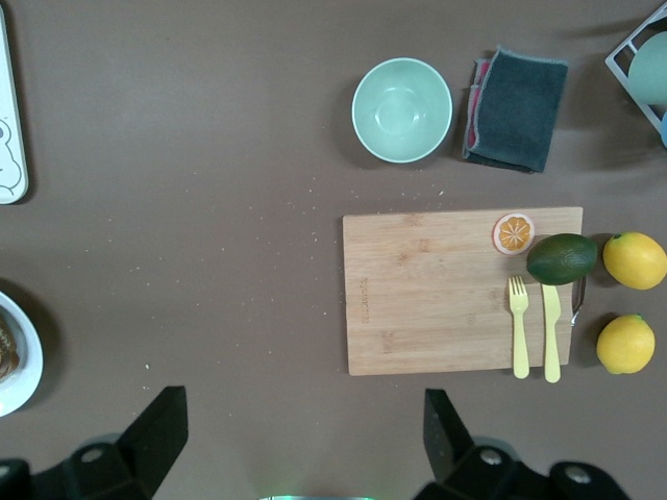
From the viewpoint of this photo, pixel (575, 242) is 507 millimetres away.
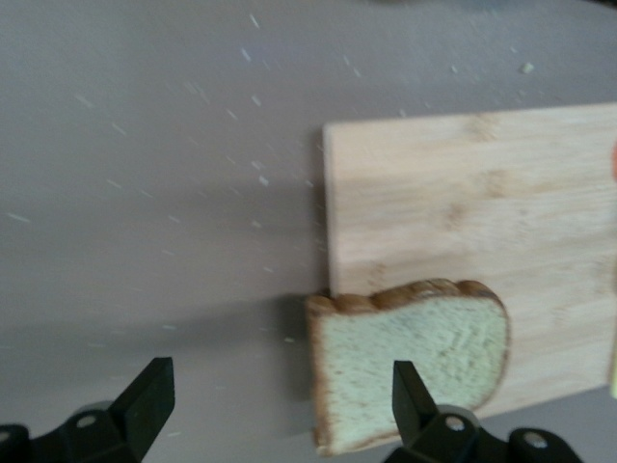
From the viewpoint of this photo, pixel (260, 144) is 218 millimetres away.
